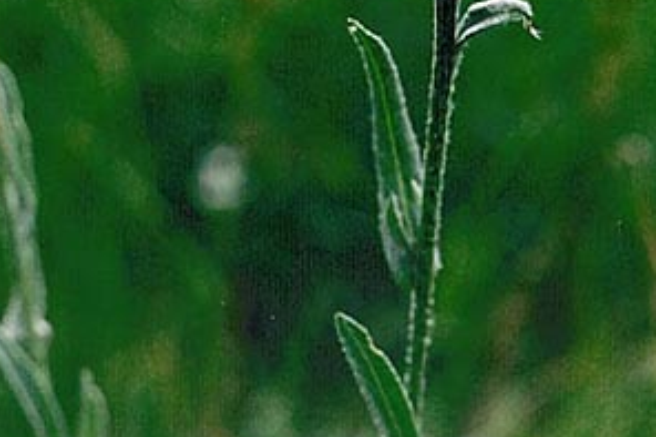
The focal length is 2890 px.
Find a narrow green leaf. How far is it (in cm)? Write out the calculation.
Location: (391, 151)
Opposite edges: (375, 34), (406, 282)
Size in pixels = sqrt((406 - 375)^2 + (282 - 34)^2) = 250 px
Physical size ≈ 3.1 cm
Depth = focal length * physical size / size in pixels = 2890 * 3.1 / 250 = 35.8 cm
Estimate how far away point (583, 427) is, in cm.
52.0
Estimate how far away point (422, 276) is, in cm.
35.3
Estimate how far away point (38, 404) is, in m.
0.40
